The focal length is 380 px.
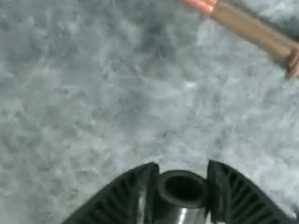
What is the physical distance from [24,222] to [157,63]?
0.323ft

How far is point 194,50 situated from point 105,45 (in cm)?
3.8

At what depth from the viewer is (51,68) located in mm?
174

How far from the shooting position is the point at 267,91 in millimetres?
157

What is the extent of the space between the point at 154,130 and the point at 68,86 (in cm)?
4.2

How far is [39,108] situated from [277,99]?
10.5 cm

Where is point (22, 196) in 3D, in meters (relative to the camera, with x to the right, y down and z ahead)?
(-0.058, 0.039, 0.190)

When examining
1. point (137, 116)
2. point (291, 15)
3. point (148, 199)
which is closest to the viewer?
point (148, 199)

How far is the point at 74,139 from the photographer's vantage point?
0.179 meters

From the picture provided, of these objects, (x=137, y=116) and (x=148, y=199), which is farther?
(x=137, y=116)

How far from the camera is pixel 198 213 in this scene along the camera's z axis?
11.4cm

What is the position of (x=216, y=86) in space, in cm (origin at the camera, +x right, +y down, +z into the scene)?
(2.8, -1.1, 16.1)

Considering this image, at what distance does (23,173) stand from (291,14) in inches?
5.42

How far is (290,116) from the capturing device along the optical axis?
157mm

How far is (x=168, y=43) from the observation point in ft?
0.530

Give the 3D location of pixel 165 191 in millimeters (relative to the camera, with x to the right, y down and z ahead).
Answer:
(5, 24, 117)

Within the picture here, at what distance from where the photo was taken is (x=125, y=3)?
162 millimetres

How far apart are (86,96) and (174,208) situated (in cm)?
7.8

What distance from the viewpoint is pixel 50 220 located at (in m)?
0.189

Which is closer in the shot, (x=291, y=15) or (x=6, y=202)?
(x=291, y=15)

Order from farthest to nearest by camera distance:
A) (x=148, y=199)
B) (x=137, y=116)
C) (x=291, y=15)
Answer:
(x=137, y=116)
(x=291, y=15)
(x=148, y=199)

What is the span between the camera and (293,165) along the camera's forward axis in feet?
0.526
